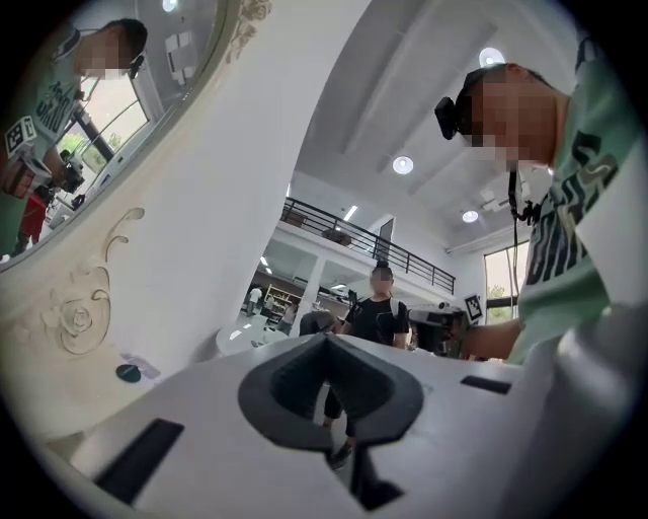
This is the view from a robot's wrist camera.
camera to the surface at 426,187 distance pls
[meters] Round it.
4.59
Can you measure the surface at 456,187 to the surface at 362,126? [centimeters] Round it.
382
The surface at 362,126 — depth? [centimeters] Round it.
378
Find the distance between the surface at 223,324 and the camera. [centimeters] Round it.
103
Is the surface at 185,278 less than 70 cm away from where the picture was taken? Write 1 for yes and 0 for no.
1
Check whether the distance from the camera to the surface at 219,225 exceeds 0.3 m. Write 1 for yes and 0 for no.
1
